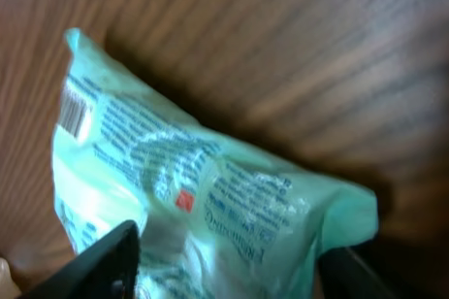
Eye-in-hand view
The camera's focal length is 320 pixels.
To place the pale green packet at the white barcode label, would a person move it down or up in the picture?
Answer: up
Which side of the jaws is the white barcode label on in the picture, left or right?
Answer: left
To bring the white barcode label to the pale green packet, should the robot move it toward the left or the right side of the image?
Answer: right
